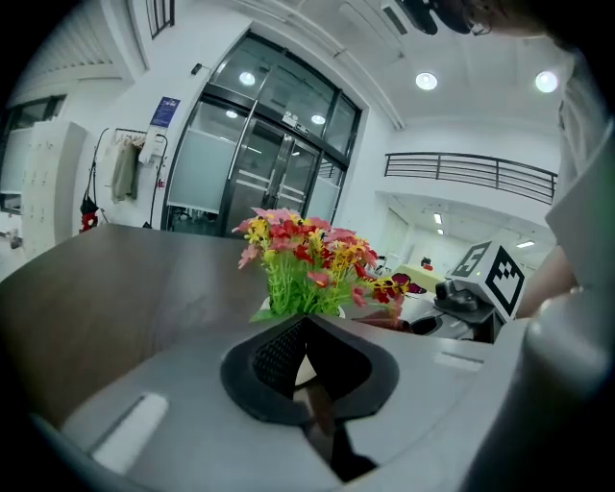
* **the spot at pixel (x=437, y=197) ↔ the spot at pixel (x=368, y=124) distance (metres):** 2.55
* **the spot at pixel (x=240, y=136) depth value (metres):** 1.93
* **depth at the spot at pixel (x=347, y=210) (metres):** 3.44
